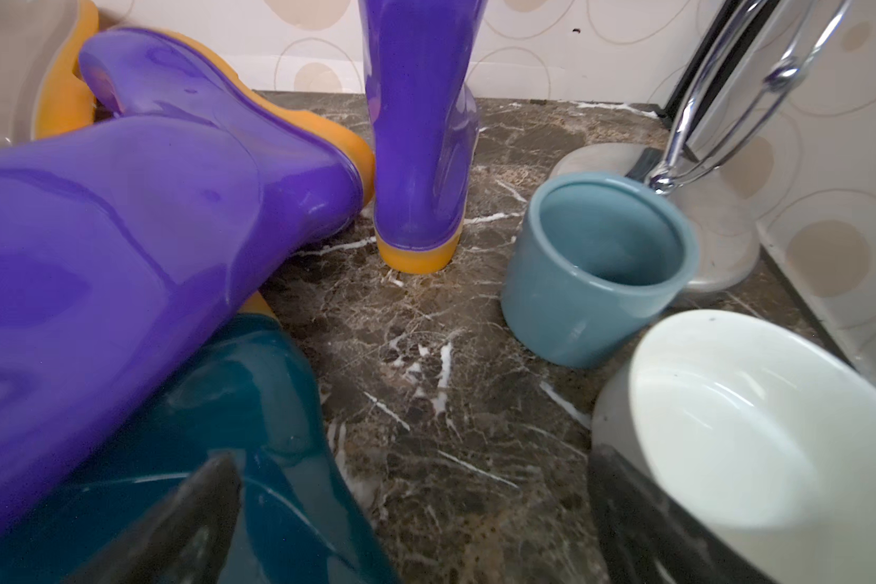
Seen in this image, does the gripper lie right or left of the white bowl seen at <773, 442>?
left
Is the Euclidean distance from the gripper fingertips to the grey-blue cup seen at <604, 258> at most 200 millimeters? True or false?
True.
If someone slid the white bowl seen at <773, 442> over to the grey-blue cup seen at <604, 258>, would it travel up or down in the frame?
up
